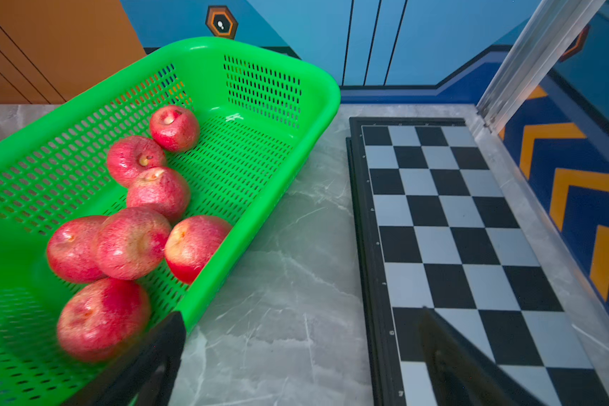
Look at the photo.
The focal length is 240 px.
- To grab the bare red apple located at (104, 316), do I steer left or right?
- Left
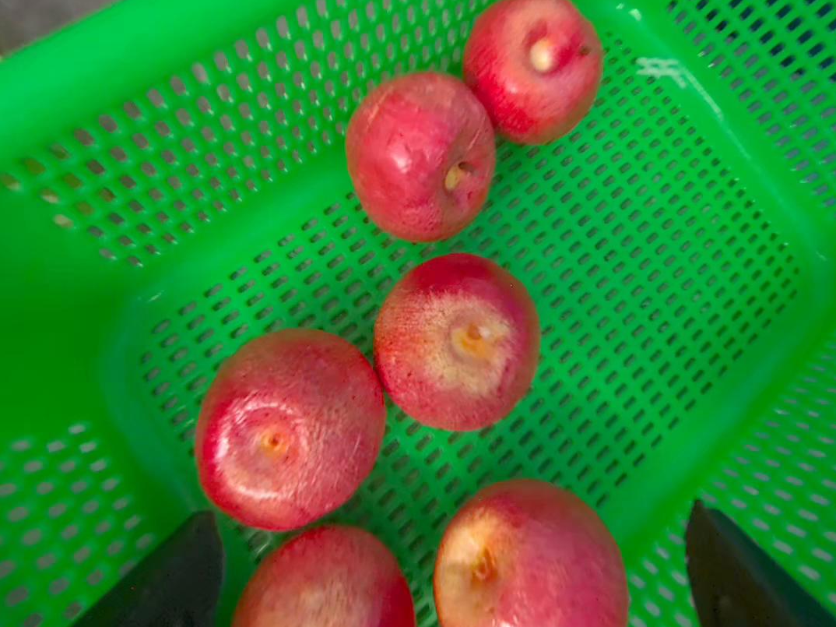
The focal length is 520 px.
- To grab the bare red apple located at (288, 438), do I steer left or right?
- Left
